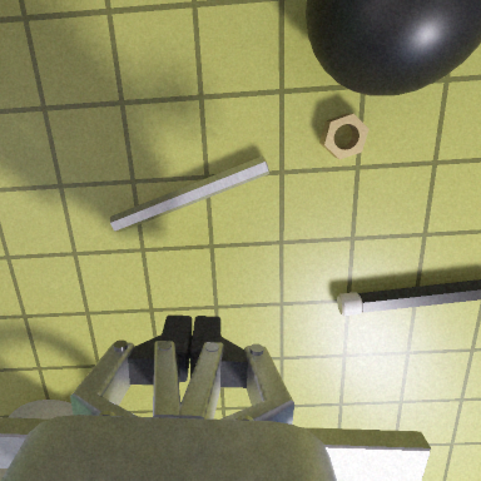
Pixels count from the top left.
How far across, left or right, is the point at (248, 14) from the jaws, in cm? No need to be exact. Write numbers in words.
right by two centimetres
Compute the distance between the fingertips and the driver bit. Answer in cm. No need to be exact. Write numbers in words.
six centimetres
How far forward of the tool tip is the pencil, along the tool axis, in cm? No need to be exact. Write numbers in words.
three centimetres
